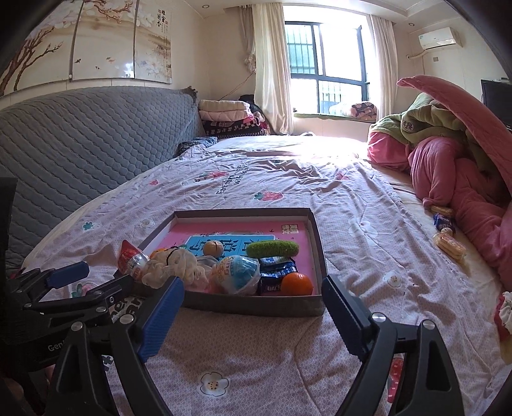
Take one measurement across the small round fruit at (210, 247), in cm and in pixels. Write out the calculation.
Actual size ≈ 3.1 cm
Endpoints: (203, 245), (223, 251)
Size in pixels = √((223 - 203)² + (251 - 245)²) = 21 px
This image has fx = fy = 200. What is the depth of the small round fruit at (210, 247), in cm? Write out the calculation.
Depth = focal length · actual size / size in pixels = 200 · 3.1 / 21 = 29.5 cm
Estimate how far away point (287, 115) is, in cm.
235.3
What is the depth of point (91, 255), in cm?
32.5
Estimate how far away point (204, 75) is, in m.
2.11
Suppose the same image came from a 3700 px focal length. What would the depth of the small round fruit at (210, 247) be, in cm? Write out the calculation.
Depth = focal length · actual size / size in pixels = 3700 · 3.1 / 21 = 546.2 cm
